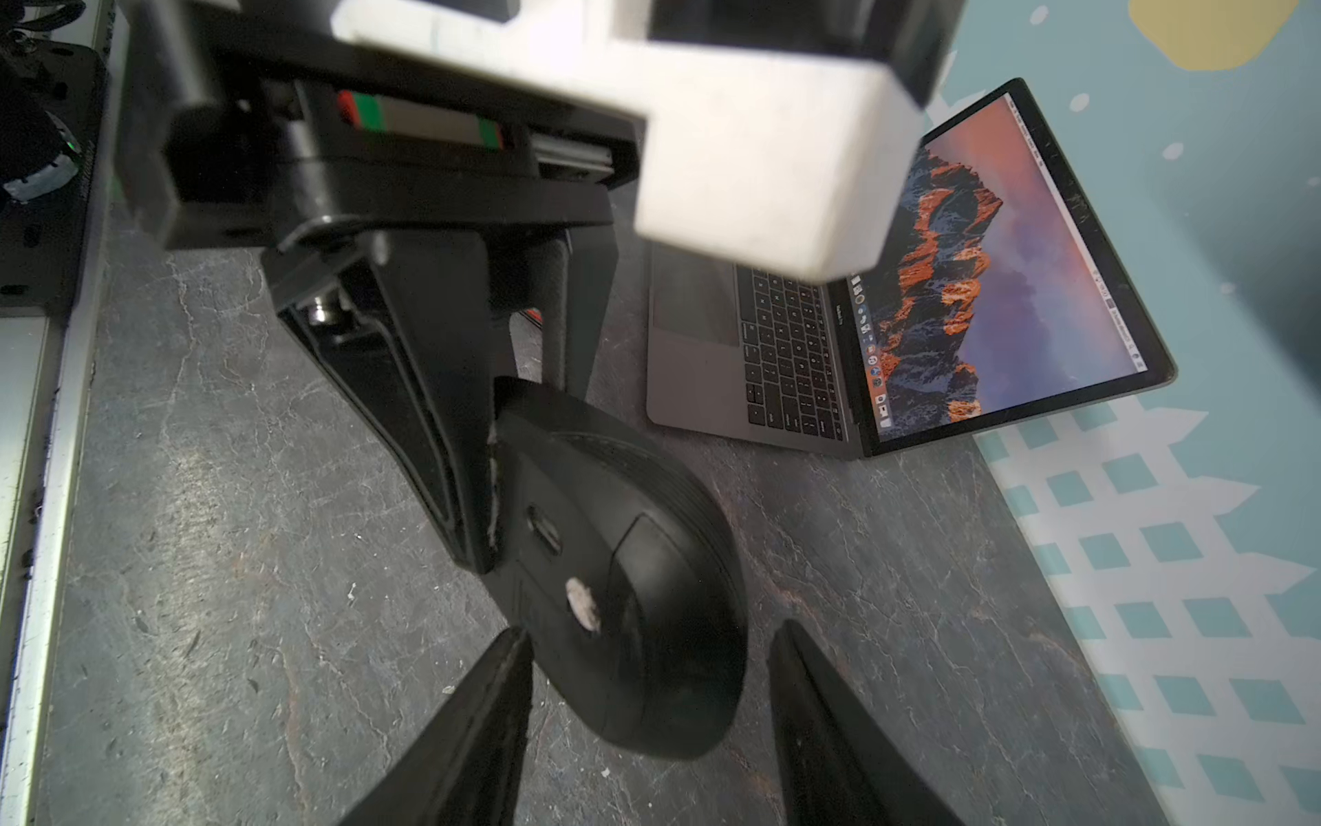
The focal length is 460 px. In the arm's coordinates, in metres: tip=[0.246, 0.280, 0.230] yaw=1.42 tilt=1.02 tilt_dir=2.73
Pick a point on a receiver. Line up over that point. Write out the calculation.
Receiver: pixel (545, 535)
Spot straight below the gripper: (652, 663)
Gap right in the picture ≈ -0.025 m
Gap up in the picture ≈ 0.023 m
Picture right, in the arm's axes = (cos(yaw), sin(yaw)) = (cos(1.42), sin(1.42)) = (0.150, 0.989)
Picture up, in the arm's axes = (-sin(yaw), cos(yaw)) = (-0.989, 0.150)
Move = gap right × picture right + gap up × picture up = -0.025 × (0.150, 0.989) + 0.023 × (-0.989, 0.150) = (-0.026, -0.021) m
New position = tip + move = (0.246, 0.280) + (-0.026, -0.021) = (0.220, 0.259) m
Distance to move = √((-0.026)² + (-0.021)²) = 0.033 m
Already lined up (within 0.02 m)? 0.033 ≥ 0.02, so no
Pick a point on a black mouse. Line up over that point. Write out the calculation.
Black mouse: pixel (645, 573)
Spot straight below the gripper: (652, 663)
Gap right in the picture ≈ -0.010 m
Gap up in the picture ≈ 0.013 m
Picture right, in the arm's axes = (cos(yaw), sin(yaw)) = (cos(1.42), sin(1.42)) = (0.150, 0.989)
Picture up, in the arm's axes = (-sin(yaw), cos(yaw)) = (-0.989, 0.150)
Move = gap right × picture right + gap up × picture up = -0.010 × (0.150, 0.989) + 0.013 × (-0.989, 0.150) = (-0.014, -0.008) m
New position = tip + move = (0.246, 0.280) + (-0.014, -0.008) = (0.232, 0.272) m
Distance to move = √((-0.014)² + (-0.008)²) = 0.016 m
Already lined up (within 0.02 m)? 0.016 < 0.02, so yes
